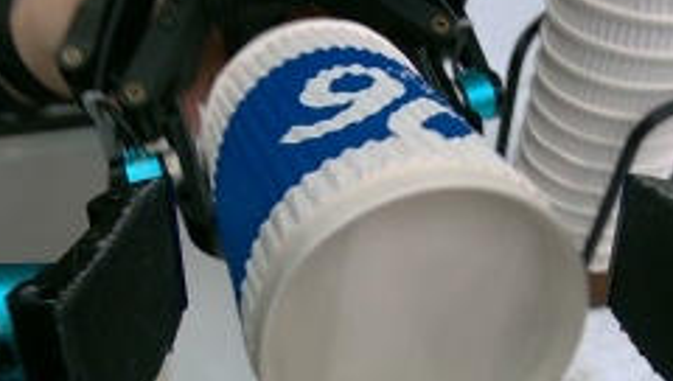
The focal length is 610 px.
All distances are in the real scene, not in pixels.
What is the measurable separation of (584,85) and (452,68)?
10.1cm

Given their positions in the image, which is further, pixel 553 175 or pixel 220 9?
pixel 553 175

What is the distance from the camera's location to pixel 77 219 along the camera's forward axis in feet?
4.228

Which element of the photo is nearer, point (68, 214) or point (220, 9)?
point (220, 9)

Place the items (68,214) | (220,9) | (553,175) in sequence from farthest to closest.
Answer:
(68,214), (553,175), (220,9)

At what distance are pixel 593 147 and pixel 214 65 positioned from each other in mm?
172

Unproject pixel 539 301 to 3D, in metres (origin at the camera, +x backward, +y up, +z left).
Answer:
(-0.087, -0.016, -0.030)

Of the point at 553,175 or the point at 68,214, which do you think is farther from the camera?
the point at 68,214

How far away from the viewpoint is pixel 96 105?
0.571 feet

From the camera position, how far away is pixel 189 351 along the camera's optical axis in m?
0.317

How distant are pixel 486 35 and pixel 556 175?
0.283 meters

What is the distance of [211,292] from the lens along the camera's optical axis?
344 millimetres

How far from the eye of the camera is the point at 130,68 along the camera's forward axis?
0.587 ft

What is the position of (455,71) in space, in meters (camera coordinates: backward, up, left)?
(-0.190, 0.036, -0.037)

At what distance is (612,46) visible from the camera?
246mm

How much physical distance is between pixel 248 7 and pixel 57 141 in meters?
1.447

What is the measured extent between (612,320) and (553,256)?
267 mm

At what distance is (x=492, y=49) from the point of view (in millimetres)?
532

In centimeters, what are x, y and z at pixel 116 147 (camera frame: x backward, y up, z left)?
(-17.2, 1.2, 6.1)

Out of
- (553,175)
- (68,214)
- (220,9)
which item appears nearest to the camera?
(220,9)

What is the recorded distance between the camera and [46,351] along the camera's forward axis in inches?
2.67

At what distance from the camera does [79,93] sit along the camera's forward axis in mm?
179

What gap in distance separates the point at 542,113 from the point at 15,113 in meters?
0.259
